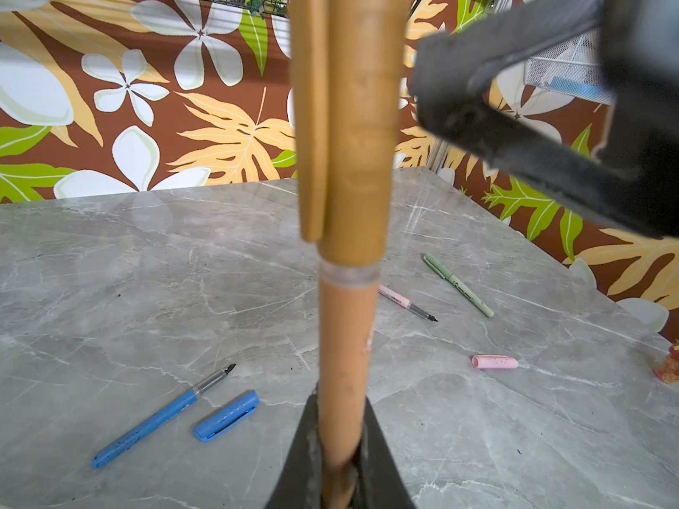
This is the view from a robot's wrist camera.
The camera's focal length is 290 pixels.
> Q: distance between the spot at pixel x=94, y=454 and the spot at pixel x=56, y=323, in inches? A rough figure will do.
6 in
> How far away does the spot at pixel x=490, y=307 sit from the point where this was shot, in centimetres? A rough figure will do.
45 cm
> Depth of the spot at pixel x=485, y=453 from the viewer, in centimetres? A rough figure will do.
29 cm
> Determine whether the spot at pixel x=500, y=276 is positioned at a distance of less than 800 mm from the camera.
Yes
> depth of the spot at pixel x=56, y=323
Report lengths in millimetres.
301 mm
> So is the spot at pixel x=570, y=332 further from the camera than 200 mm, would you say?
Yes
